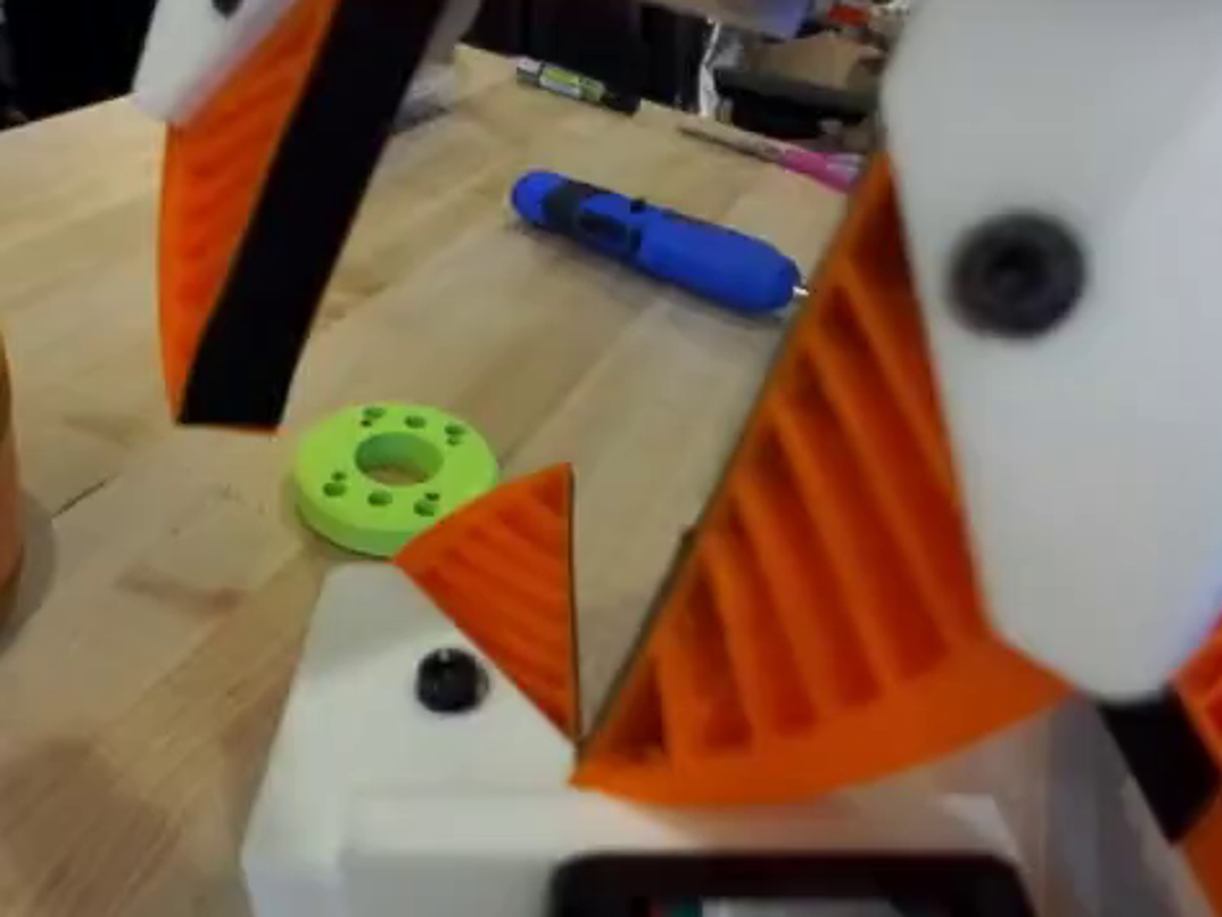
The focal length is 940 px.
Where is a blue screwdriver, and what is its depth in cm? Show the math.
Location: (701, 257)
Endpoints: (643, 272), (666, 209)
Apparent span = sqrt((666 - 643)**2 + (272 - 209)**2) = 67 px
True span ~ 4.3 cm
Depth = focal length * true span / apparent span = 940 * 4.3 / 67 = 60.3 cm
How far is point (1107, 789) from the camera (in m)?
0.359
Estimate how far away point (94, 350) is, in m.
0.468
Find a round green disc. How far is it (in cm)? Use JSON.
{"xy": [391, 466], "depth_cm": 43.2}
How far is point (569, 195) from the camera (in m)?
0.638
